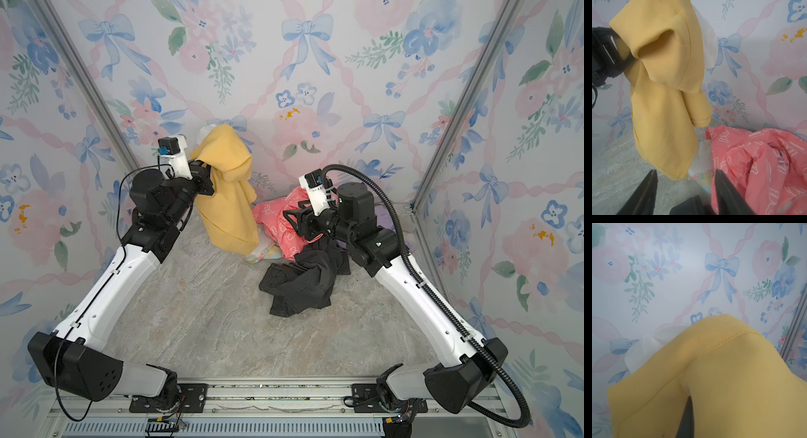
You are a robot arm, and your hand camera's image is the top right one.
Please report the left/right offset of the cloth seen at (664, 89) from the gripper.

Left by 35 mm.

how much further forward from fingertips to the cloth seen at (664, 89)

142 mm.

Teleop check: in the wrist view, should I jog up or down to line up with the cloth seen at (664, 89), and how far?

Up by 18 mm.

